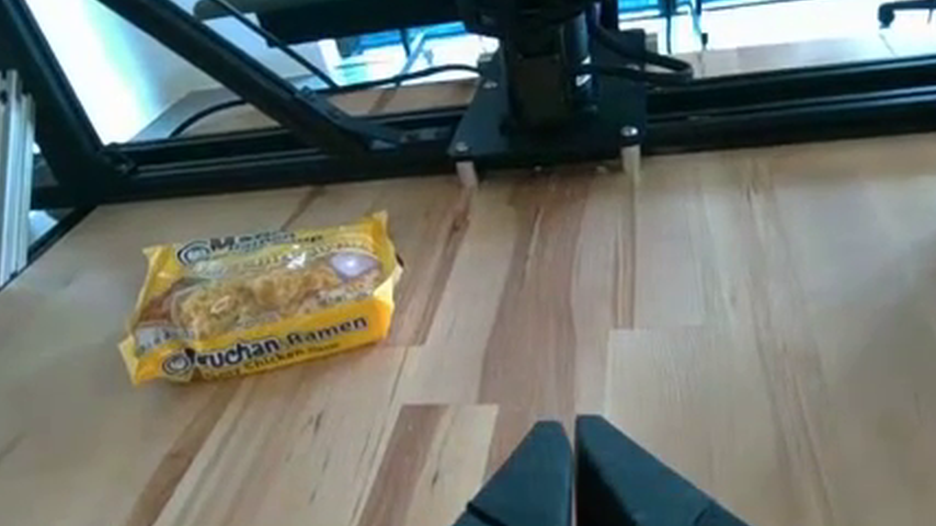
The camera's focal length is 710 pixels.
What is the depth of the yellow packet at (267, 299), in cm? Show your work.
Real size: about 13.2 cm
Edge pixels: (130, 320), (394, 281)
Size in the image = sqrt((394 - 130)^2 + (320 - 281)^2) = 267 px
Distance = focal length * real size / size in the image = 710 * 13.2 / 267 = 35.1 cm
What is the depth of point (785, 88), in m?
0.46
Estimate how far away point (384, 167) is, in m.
0.49
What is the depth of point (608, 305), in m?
0.34
